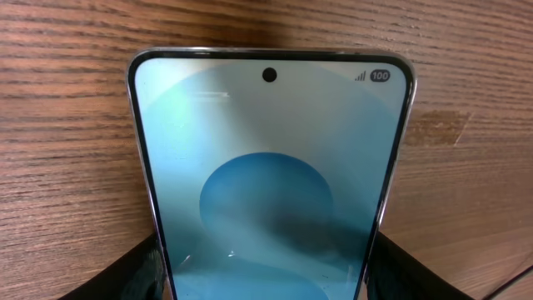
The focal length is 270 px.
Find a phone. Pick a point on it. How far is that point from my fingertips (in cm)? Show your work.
Where the fingertips would meet: at (264, 246), depth ≈ 9.5 cm
Phone: at (271, 125), depth ≈ 6.5 cm
Ahead = object depth - fingertip depth = 6.5 - 9.5 = -3.0 cm
Right of the fingertips ≈ 0.2 cm
Down from the fingertips ≈ -4.0 cm
Total distance = √(ahead² + right² + down²) = √((-3.0)² + 0.2² + (-4.0)²) = 5.0 cm
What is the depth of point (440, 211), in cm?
15.6
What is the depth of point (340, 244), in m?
0.08
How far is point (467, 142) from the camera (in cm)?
13.5
